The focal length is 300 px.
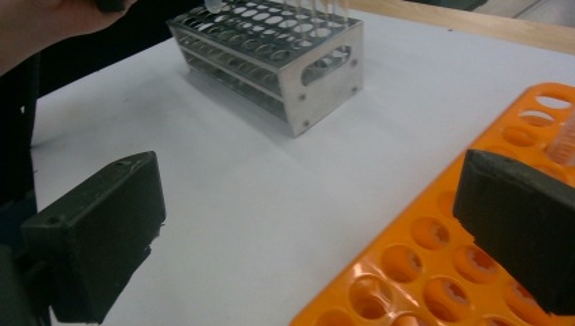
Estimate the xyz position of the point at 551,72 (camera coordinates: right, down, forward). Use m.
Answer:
(0.252, -0.086, 0.280)

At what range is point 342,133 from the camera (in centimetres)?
27.9

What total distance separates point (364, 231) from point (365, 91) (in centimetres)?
16.8

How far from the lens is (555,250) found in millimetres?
61

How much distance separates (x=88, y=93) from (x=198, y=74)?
0.180m

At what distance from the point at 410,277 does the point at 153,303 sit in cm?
16.8

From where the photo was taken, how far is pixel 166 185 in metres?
0.280

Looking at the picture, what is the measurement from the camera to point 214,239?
22.7cm

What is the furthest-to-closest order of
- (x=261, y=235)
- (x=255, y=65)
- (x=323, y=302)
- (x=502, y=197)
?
(x=255, y=65)
(x=261, y=235)
(x=323, y=302)
(x=502, y=197)

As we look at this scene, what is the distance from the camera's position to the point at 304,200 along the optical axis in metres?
0.236

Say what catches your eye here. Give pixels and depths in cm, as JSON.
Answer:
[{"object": "orange rack", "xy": [434, 270], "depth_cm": 13.3}]

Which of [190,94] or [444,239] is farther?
[190,94]

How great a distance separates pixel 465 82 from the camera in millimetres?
295

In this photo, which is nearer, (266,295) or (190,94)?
(266,295)

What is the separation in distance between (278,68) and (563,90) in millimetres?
197

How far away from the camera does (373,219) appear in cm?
21.2

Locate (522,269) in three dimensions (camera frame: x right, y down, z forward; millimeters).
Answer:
(55, 25, 69)

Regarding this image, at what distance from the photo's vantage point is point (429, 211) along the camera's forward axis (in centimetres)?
15.4
